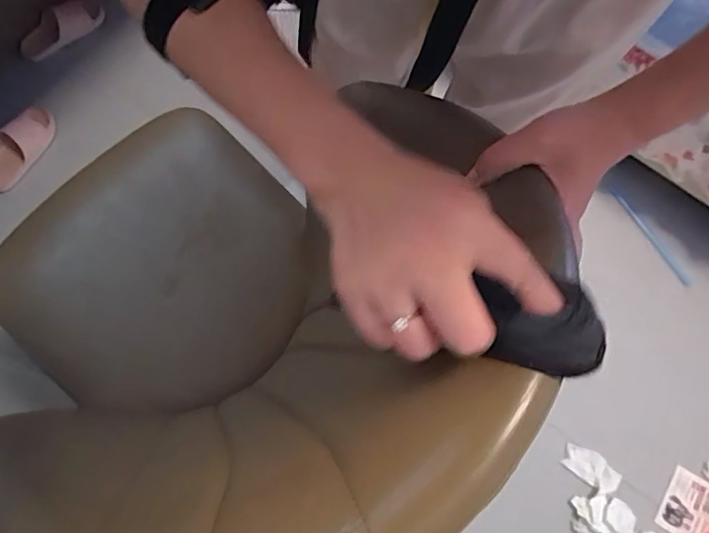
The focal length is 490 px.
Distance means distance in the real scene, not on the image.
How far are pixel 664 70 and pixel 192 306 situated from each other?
0.558 metres

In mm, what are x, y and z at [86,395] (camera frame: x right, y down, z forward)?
(-393, 189, 637)

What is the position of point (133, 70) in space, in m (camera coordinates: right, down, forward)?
(-0.656, -0.568, 1.366)

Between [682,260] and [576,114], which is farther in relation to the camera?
[682,260]

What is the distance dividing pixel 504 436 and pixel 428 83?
406 mm

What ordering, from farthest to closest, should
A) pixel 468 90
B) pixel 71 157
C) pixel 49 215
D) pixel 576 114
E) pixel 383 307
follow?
pixel 71 157
pixel 49 215
pixel 468 90
pixel 576 114
pixel 383 307

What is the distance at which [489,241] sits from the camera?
24.1cm

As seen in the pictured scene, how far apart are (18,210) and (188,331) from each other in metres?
0.881

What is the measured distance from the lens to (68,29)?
1287 mm

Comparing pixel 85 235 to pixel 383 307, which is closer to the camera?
pixel 383 307

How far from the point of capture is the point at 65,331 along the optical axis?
660 mm

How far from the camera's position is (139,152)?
778 millimetres

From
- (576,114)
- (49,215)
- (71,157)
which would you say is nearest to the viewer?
(576,114)

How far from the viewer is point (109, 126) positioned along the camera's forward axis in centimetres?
132.9

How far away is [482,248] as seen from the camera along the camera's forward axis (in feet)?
0.787

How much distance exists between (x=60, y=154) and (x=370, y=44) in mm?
1038

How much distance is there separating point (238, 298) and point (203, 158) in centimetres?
25.9

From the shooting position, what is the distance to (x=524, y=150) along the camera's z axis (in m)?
0.343

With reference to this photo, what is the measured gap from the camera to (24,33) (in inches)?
51.80

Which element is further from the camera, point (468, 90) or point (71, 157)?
point (71, 157)

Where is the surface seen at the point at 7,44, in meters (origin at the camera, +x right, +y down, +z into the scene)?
(-1.034, -0.655, 1.322)

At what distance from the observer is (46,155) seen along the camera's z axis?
121.9cm

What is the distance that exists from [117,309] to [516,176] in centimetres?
59.8
